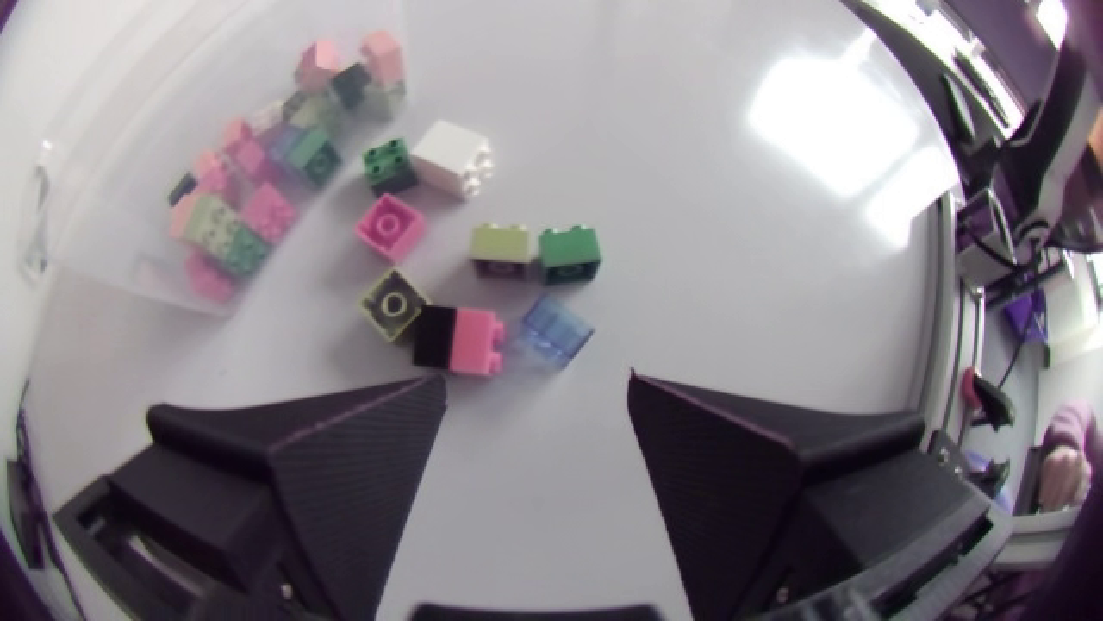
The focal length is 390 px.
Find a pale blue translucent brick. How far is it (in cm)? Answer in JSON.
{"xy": [555, 328], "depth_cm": 19.0}
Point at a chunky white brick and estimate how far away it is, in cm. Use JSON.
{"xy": [452, 156], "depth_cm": 22.6}
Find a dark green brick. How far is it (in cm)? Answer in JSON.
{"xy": [569, 254], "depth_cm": 20.4}
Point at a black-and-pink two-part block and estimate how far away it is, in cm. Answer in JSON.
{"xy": [459, 338], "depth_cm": 18.8}
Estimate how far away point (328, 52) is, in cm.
17.3
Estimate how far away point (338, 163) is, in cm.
24.9
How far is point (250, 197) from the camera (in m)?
0.188
